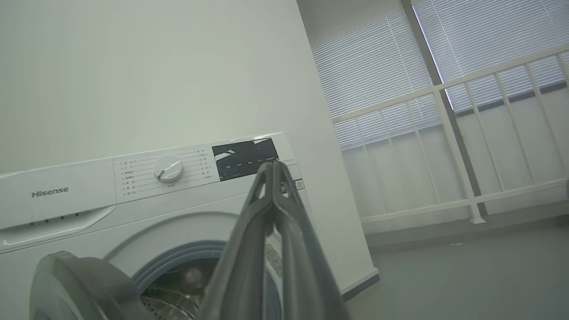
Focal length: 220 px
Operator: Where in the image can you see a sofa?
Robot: No sofa visible.
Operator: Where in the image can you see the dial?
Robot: x=168, y=168
